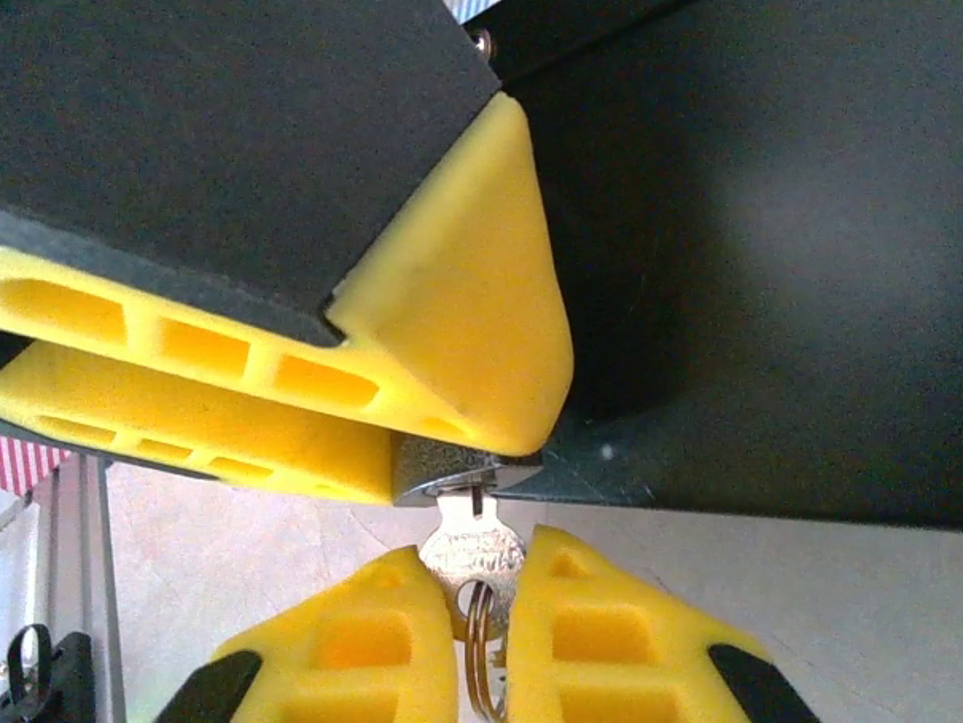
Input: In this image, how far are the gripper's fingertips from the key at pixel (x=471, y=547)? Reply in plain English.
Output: About 9 mm.
